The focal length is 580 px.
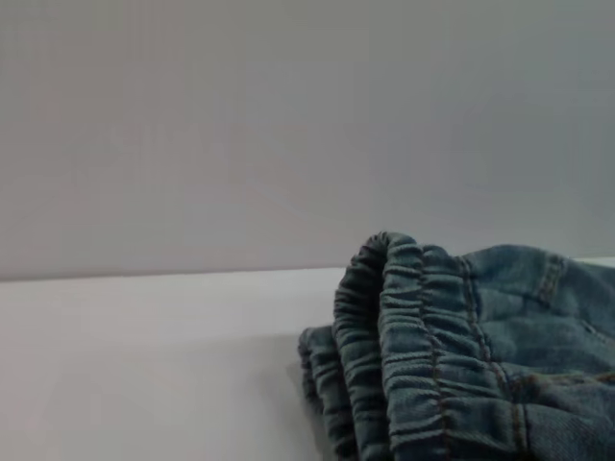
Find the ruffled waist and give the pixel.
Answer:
(404,346)

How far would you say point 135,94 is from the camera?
1.021 ft

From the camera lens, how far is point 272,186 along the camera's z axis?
1.181 feet

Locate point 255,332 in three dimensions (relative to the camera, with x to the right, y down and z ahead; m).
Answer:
(-0.027, 0.056, 0.336)

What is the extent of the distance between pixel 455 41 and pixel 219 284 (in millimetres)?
202

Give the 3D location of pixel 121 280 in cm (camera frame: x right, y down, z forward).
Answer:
(-11.1, 2.9, 36.3)

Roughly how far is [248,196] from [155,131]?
68 millimetres

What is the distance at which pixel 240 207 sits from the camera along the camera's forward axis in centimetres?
36.2

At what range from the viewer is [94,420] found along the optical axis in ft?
0.88

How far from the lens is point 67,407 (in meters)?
0.27

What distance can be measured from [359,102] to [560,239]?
211 mm

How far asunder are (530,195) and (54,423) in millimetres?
331

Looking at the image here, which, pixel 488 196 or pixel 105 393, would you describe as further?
pixel 488 196

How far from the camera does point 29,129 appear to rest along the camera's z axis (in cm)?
30.9

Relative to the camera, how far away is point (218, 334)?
330mm

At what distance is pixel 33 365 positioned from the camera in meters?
0.29

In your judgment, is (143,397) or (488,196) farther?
(488,196)
